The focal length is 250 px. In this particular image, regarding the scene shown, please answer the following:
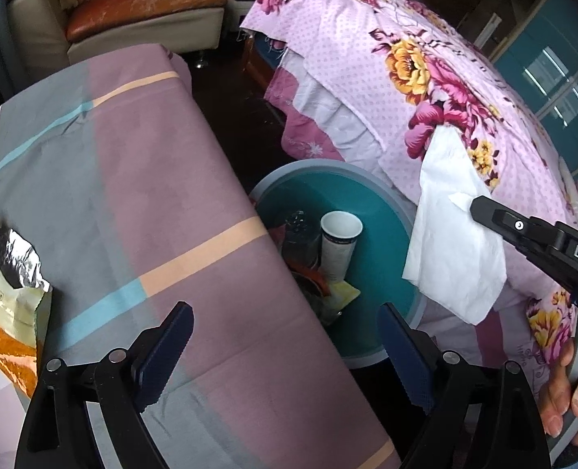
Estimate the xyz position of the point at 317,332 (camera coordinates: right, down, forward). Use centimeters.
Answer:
(1.9, 6.7, 16.1)

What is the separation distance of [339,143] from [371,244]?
0.812 feet

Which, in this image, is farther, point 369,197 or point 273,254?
point 369,197

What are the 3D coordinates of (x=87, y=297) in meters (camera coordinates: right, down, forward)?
(-0.134, 0.041, 0.122)

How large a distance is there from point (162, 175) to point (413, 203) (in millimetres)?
370

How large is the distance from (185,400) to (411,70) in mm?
476

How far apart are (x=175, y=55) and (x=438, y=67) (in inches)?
17.18

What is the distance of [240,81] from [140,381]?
48.96 inches

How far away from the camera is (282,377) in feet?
0.467

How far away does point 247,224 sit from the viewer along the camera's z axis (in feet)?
0.575

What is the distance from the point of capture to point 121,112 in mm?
181

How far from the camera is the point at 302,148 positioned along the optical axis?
0.594 meters

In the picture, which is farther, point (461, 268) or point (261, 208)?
point (261, 208)

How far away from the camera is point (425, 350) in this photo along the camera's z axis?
0.072 metres

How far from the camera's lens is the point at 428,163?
163mm

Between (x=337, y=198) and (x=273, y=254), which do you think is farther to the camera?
(x=337, y=198)

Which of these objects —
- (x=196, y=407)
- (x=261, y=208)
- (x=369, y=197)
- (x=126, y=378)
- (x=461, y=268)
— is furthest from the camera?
(x=369, y=197)

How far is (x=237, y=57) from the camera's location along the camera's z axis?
3.544 feet

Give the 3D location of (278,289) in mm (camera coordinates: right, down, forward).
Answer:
(-7, 36, 164)

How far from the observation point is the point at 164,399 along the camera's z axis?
0.115 m

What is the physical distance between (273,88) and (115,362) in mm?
669

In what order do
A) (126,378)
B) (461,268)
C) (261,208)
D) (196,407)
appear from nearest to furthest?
(126,378) → (196,407) → (461,268) → (261,208)

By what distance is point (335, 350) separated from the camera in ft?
0.530
